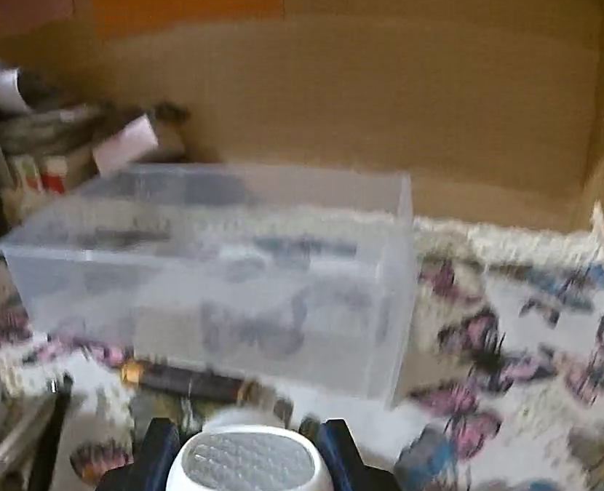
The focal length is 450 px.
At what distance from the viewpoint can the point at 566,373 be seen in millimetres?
248

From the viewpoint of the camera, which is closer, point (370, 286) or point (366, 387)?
point (370, 286)

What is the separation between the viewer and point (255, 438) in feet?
0.326

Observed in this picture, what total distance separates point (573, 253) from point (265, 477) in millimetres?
374

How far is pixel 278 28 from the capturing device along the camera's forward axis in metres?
0.409

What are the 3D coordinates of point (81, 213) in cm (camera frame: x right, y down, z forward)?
(-17.9, -3.2, 33.9)

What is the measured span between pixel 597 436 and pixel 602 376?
68mm

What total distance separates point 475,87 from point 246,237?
0.883 ft

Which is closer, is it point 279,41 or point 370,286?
point 370,286

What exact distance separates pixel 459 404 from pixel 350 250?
182 millimetres

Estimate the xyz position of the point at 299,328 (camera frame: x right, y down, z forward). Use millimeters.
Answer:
(-1, 42, 224)

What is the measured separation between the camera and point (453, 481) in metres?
0.185

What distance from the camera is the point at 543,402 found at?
0.227 meters

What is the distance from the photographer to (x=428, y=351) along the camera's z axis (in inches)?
10.68

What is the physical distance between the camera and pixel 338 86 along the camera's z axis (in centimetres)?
42.9

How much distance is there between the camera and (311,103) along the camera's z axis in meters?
0.441

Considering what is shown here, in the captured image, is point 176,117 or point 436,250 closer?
point 436,250

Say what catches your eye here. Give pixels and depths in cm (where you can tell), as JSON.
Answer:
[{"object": "silver metal tube", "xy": [2, 457], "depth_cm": 17.2}, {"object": "clear plastic box", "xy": [228, 271]}]
